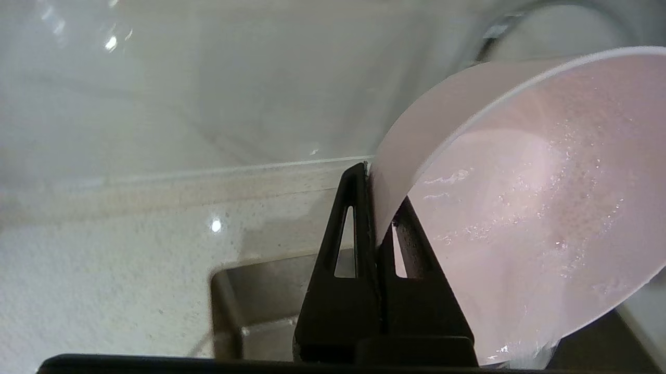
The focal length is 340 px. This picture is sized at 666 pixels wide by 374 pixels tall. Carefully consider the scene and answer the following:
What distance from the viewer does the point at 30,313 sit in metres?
0.353

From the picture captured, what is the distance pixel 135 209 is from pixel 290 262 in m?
0.214

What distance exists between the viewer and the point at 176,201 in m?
0.454

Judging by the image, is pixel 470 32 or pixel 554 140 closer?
pixel 554 140

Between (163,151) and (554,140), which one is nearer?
(554,140)

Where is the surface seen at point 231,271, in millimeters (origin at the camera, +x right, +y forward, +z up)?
(-124, 409, -96)

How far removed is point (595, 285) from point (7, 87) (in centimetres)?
49.5

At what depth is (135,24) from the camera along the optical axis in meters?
0.317

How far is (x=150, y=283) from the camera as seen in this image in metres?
0.387

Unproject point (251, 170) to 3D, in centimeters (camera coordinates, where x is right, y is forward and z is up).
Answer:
(-11.9, 48.0, 3.0)

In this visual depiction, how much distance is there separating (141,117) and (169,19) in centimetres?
12.2

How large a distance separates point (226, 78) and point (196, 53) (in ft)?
0.131

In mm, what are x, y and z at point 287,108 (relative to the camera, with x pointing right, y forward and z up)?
(-60, 430, 105)

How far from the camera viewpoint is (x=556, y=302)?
15.5cm

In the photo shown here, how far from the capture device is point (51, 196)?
41.6 centimetres

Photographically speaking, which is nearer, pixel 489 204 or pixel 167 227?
pixel 489 204

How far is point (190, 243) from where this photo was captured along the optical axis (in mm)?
423

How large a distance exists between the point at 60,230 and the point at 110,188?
0.241 ft

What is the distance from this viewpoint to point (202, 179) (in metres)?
0.462

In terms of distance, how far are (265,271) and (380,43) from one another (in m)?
0.309

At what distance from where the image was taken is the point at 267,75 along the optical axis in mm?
388
